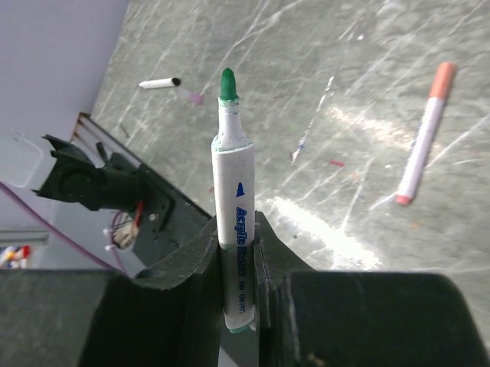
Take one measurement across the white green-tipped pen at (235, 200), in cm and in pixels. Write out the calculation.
Physical size ≈ 1.3 cm
Edges: (215, 200), (254, 200)
Size in the image = 254 − 215 = 39 px
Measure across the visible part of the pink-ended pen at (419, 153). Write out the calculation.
Physical size ≈ 12.4 cm
Edges: (403, 204), (450, 62)
Size in the image = √((450 − 403)² + (204 − 62)²) = 150 px
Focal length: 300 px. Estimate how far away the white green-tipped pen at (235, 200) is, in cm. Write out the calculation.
Depth = focal length × physical size / size in the image = 300 × 1.3 / 39 = 10.0 cm
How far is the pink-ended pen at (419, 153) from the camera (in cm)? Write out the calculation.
Depth = focal length × physical size / size in the image = 300 × 12.4 / 150 = 24.8 cm
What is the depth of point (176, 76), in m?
0.477
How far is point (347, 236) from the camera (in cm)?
28.6
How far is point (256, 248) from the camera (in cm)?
9.7
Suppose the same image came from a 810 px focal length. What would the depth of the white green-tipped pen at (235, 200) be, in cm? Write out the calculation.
Depth = focal length × physical size / size in the image = 810 × 1.3 / 39 = 27.0 cm
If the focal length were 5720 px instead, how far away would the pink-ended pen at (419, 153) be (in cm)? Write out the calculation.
Depth = focal length × physical size / size in the image = 5720 × 12.4 / 150 = 472.9 cm
